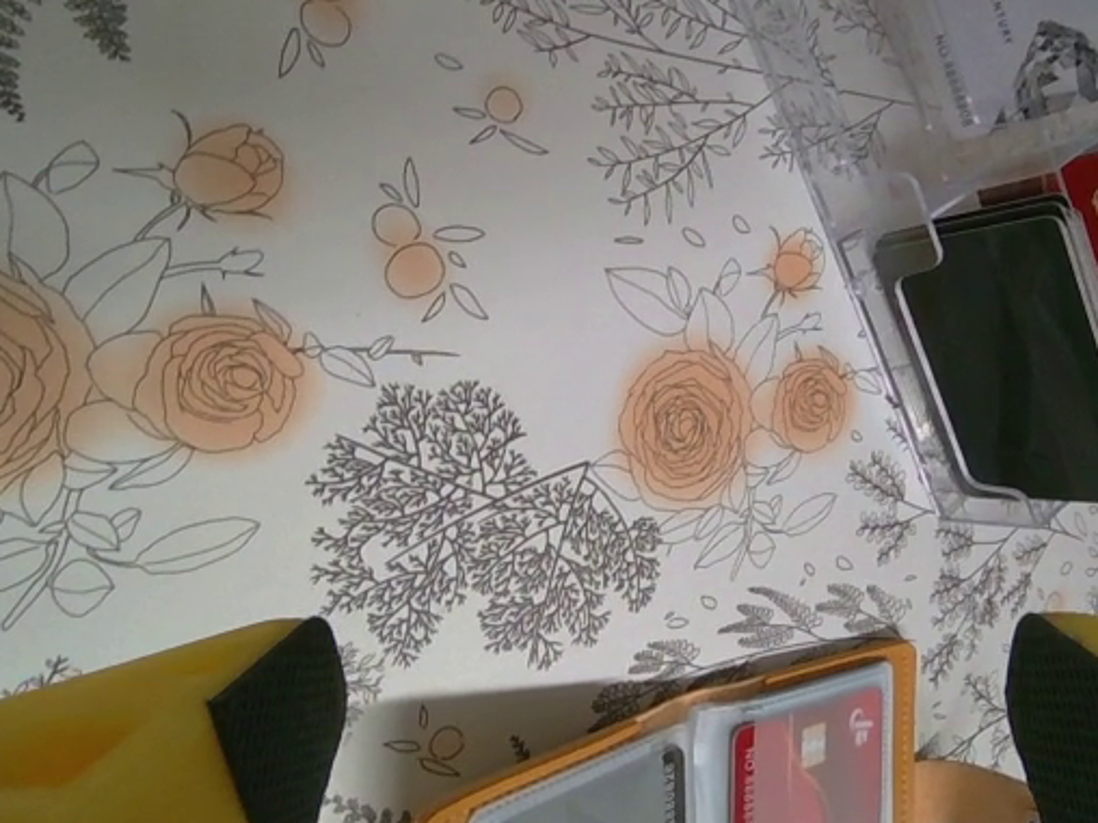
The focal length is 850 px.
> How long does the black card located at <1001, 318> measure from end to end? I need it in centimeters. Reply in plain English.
Roughly 8.6 cm.
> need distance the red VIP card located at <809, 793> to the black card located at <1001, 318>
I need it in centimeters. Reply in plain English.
It's about 13.8 cm.
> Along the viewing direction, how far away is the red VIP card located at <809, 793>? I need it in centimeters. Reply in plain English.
The depth is 22.3 cm.
